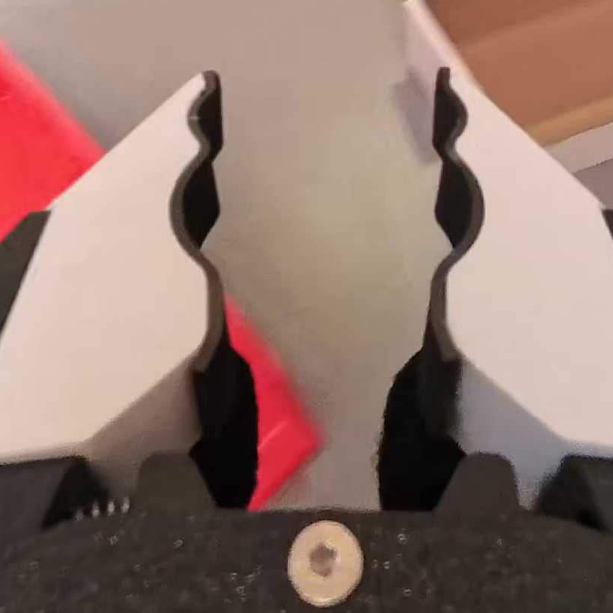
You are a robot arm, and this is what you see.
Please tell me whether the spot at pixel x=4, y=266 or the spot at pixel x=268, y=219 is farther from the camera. Between the spot at pixel x=4, y=266 and the spot at pixel x=268, y=219, the greater distance from the camera belongs to the spot at pixel x=268, y=219.
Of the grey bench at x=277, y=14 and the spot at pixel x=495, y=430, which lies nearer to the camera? Weighing the grey bench at x=277, y=14 against the spot at pixel x=495, y=430 for camera distance, the nearer is the spot at pixel x=495, y=430.
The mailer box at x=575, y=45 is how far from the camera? In camera coordinates, the mailer box at x=575, y=45 has a depth of 12.7 inches.
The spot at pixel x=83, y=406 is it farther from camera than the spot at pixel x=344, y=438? no
